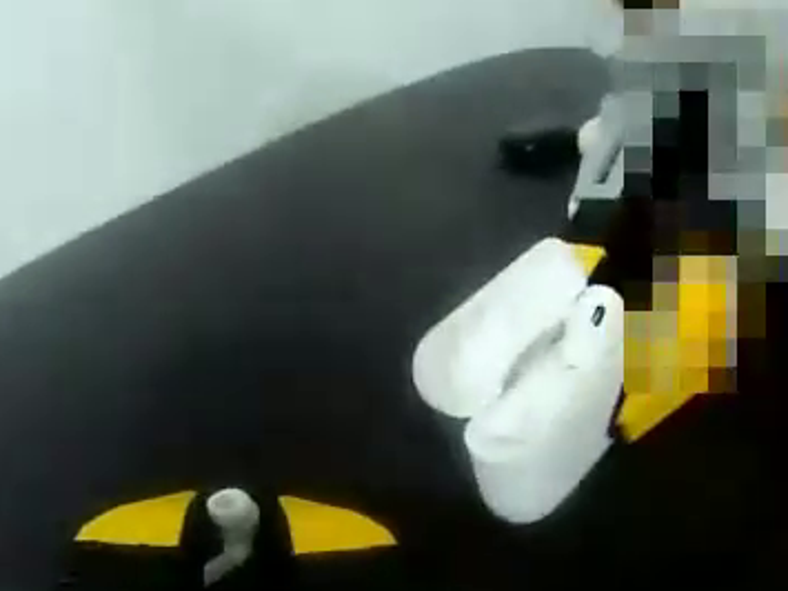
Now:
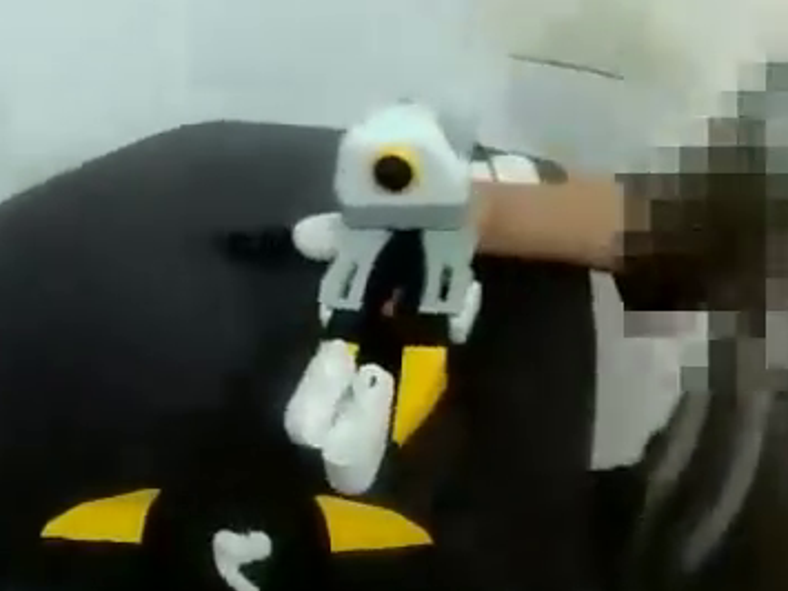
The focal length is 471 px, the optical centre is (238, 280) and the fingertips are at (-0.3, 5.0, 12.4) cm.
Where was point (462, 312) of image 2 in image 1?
[770, 210]
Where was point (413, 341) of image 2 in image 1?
[680, 251]
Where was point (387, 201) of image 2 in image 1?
[641, 36]
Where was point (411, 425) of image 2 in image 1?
[662, 408]
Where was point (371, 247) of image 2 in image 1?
[635, 116]
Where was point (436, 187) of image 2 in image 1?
[698, 11]
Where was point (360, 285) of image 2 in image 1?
[621, 167]
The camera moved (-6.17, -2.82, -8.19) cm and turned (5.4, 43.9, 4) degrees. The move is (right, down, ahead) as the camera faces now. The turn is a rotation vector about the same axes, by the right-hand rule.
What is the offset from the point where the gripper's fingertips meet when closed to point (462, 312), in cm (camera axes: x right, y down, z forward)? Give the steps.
Same point in image 1: (770, 210)
Lens distortion: too large to triangulate
Estimated depth ~ 22.7 cm
Right of the camera ~ 11.8 cm
Down from the camera ~ 1.7 cm
Offset = (right, down, depth) - fingertips = (11.8, 1.7, 22.7) - (-0.3, 5.0, 12.4) = (12.1, -3.3, 10.3) cm
Would closing now pinch that exact spot? no
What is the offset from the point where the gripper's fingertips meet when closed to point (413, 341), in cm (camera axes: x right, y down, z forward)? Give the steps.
Same point in image 1: (680, 251)
Lens distortion: too large to triangulate
Estimated depth ~ 23.3 cm
Right of the camera ~ 9.2 cm
Down from the camera ~ 3.2 cm
Offset = (right, down, depth) - fingertips = (9.2, 3.2, 23.3) - (-0.3, 5.0, 12.4) = (9.5, -1.8, 10.9) cm
Would closing now pinch that exact spot? no
